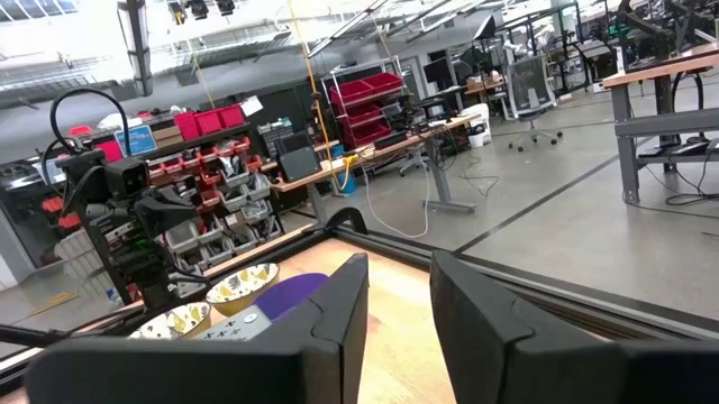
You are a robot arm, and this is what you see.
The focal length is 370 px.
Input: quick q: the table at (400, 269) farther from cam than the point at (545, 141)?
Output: No
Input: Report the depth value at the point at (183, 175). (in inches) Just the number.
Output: 88.1
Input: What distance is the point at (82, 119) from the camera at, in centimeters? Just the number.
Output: 438.2
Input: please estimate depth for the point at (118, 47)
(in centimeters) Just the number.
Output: 402.3
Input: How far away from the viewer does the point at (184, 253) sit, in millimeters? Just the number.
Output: 2272
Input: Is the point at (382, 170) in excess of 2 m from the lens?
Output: Yes
